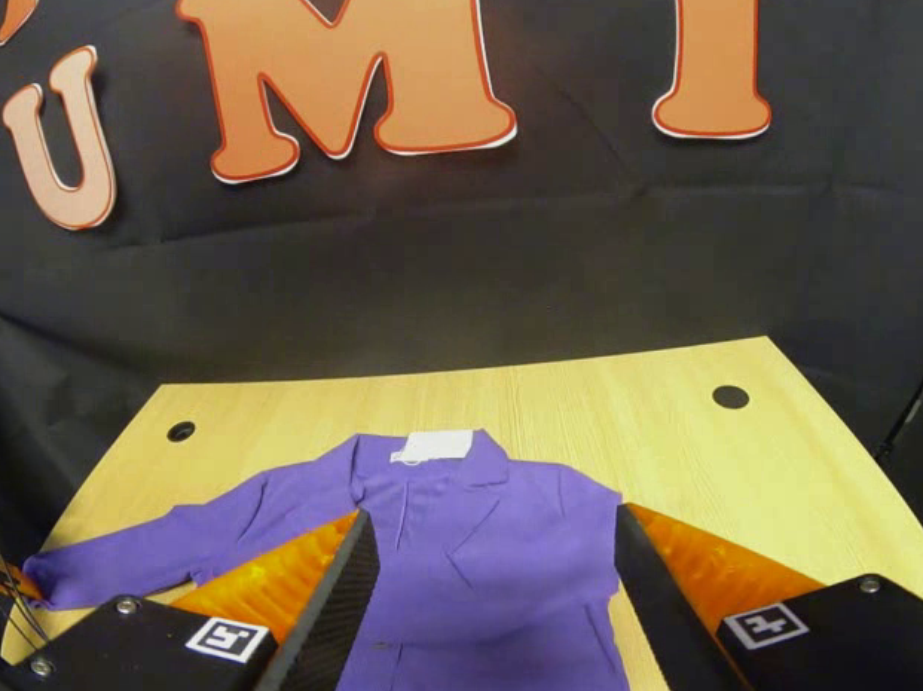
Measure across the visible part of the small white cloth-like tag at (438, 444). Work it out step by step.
True size ≈ 9.4 cm
Edge pixels: (397, 450), (471, 441)
Size in pixels = √((471 − 397)² + (450 − 441)²) = 75 px
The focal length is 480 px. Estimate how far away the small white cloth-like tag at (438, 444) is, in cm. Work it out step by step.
Depth = focal length × true size ÷ size in pixels = 480 × 9.4 ÷ 75 = 60.2 cm
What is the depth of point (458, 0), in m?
0.369
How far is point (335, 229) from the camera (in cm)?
55.1
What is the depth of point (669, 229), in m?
0.561
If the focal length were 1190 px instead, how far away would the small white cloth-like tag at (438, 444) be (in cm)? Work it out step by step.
Depth = focal length × true size ÷ size in pixels = 1190 × 9.4 ÷ 75 = 149.1 cm
